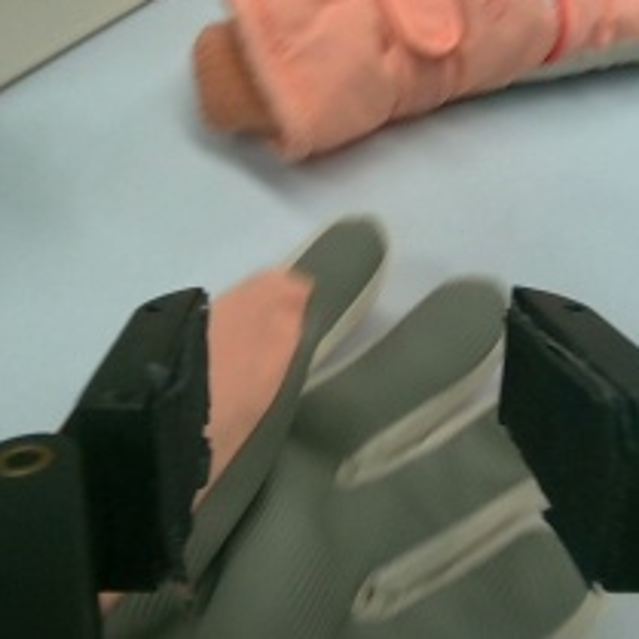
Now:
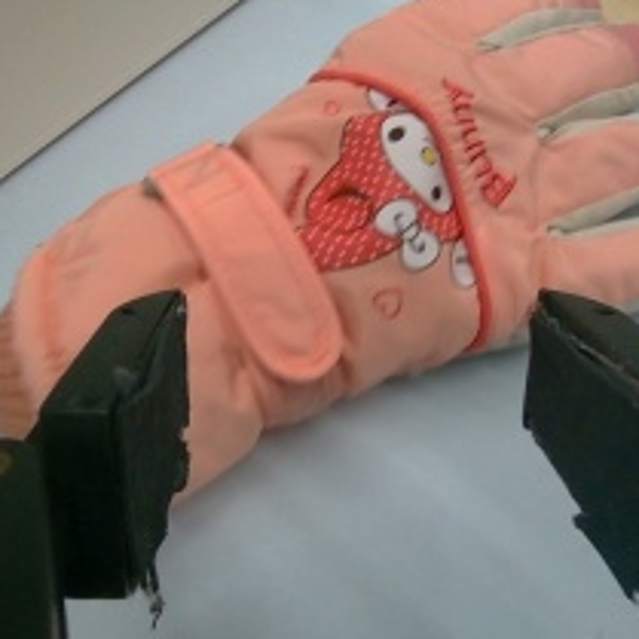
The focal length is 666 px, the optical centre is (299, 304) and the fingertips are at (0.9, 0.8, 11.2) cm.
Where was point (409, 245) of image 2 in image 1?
out of view
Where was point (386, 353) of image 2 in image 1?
[490, 47]
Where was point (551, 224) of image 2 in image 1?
out of view
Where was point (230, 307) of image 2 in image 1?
out of view
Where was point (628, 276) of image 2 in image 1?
out of view
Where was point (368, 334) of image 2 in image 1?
[478, 31]
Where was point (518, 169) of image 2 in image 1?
out of view
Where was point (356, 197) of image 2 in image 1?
out of view
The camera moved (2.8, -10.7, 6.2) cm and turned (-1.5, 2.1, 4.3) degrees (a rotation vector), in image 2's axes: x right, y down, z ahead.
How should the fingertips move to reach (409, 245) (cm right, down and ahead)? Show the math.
Match in image 1: out of view, so can't triangulate
Estimated depth ≈ 15.5 cm
Right of the camera = (x − centre x) × depth ÷ focal length = (409 − 299) × 15.5 ÷ 666 = 2.6 cm
Down from the camera = (y − centre y) × depth ÷ focal length = (245 − 304) × 15.5 ÷ 666 = -1.4 cm
From the fingertips = (right, down, depth) − fingertips = (2.6, -1.4, 15.5) − (0.9, 0.8, 11.2) = (1.7, -2.2, 4.3) cm
Would closing now pinch that exact spot? no
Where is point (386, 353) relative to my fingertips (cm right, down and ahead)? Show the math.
Match in image 1: (490, 47)
Lens distortion: small
With the camera's turn undone = (490, 47) rotated by (1.5, -2.1, -4.3) degrees = (445, 16)
Shift in y = 16 − 353 = -337 px
Pixels from centre = 16 − 304 = -288 px
Depth = (focal length × move down − pixels from centre × move ahead) ÷ shift = (666 × (-10.7) − (-288) × 6.2) ÷ (-337) = (-7126.2 − (-1785.6)) ÷ (-337) = -5340.6 ÷ (-337) = 15.8 cm
Right of the camera = (x − centre x) × depth ÷ focal length = (386 − 299) × 15.8 ÷ 666 = 2.1 cm
Down from the camera = (y − centre y) × depth ÷ focal length = (353 − 304) × 15.8 ÷ 666 = 1.2 cm
From the fingertips = (right, down, depth) − fingertips = (2.1, 1.2, 15.8) − (0.9, 0.8, 11.2) = (1.2, 0.4, 4.6) cm
Would closing now pinch that exact spot? no
